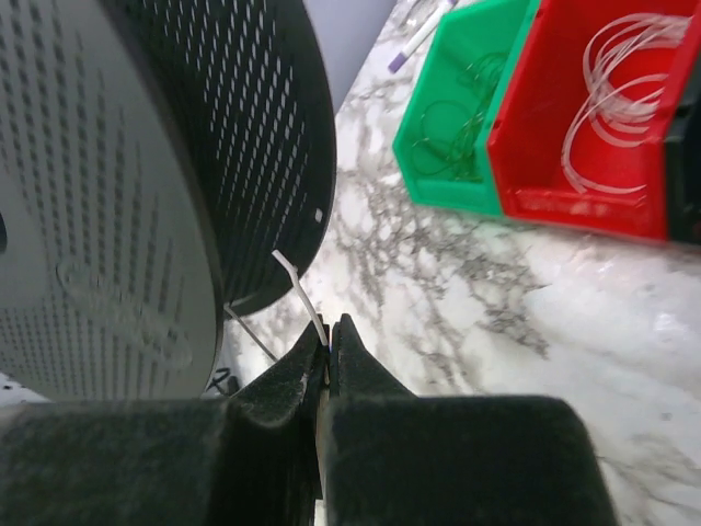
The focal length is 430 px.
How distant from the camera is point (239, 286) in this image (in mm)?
186

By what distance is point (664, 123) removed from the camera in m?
0.226

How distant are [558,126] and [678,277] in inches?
5.82

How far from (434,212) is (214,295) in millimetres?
397

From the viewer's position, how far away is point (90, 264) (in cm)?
10.3

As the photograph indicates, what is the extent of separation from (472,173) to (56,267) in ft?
1.275

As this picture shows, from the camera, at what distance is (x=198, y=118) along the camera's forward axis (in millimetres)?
141

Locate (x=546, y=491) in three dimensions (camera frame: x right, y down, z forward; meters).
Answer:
(0.013, 0.015, 0.029)

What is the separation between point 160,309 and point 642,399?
28.8cm

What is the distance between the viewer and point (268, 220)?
0.161 metres

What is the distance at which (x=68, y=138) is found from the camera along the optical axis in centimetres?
8.2

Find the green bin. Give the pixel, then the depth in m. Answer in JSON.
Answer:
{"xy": [438, 192], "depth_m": 0.408}

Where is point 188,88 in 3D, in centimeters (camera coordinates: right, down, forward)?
(-5.3, -5.7, 13.6)

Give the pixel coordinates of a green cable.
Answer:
[455, 148]

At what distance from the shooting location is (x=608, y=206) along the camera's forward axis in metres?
0.274

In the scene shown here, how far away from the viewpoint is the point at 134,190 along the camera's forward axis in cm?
8.4

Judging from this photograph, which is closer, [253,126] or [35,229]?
[35,229]

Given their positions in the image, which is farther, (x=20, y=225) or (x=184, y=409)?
(x=20, y=225)

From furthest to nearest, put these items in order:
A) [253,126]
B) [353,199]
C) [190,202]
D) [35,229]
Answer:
1. [353,199]
2. [253,126]
3. [35,229]
4. [190,202]
